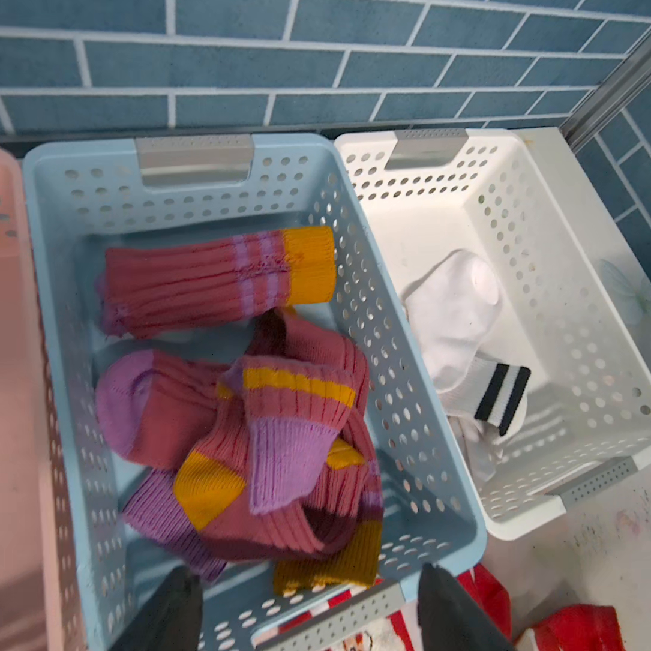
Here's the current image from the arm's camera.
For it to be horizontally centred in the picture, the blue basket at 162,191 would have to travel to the right.
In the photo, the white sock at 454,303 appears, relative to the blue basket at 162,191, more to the right.
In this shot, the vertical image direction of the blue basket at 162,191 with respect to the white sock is up.
